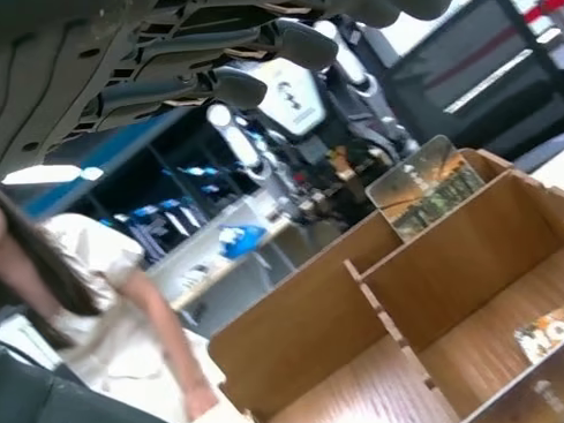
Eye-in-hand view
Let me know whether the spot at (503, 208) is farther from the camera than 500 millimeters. No
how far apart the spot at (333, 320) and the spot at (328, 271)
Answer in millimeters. 31 millimeters
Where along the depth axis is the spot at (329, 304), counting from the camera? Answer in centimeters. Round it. 29 centimeters
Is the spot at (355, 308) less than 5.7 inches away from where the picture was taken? No
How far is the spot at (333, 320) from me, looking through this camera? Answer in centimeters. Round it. 30 centimeters
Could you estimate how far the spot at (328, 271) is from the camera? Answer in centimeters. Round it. 29 centimeters
